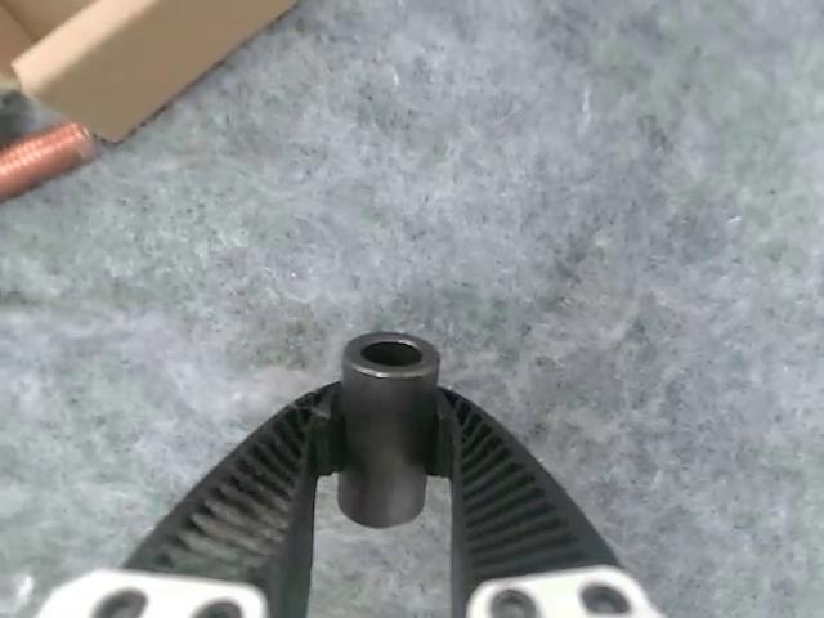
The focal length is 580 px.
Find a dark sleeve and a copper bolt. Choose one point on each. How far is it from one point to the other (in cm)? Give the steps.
Dark sleeve: pixel (388, 444), depth: about 11.4 cm
Copper bolt: pixel (45, 157), depth: about 13.0 cm
Offset across the image: about 9.8 cm
Depth offset = 13.0 - 11.4 = 1.6 cm
Total distance = sqrt(offset across the image^2 + depth offset^2) = sqrt(9.8^2 + 1.6^2) = 9.9 cm
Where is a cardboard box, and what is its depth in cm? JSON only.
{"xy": [143, 53], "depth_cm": 10.8}
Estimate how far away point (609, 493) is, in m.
0.149
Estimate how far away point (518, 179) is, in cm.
14.6
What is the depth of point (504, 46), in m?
0.145
